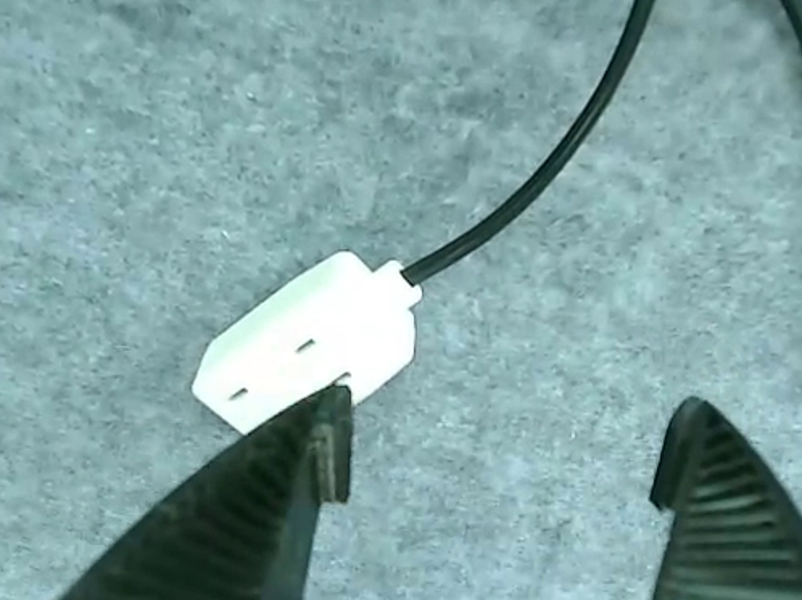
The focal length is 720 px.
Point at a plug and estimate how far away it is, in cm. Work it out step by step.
Location: (337, 325)
Endpoints: (222, 419), (406, 281)
Span in pixels = sqrt((406 - 222)^2 + (419 - 281)^2) = 230 px
Physical span ≈ 5.5 cm
Depth = focal length * physical span / span in pixels = 720 * 5.5 / 230 = 17.2 cm
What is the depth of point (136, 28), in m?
0.158
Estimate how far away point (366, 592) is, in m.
0.223
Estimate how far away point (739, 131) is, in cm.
16.6
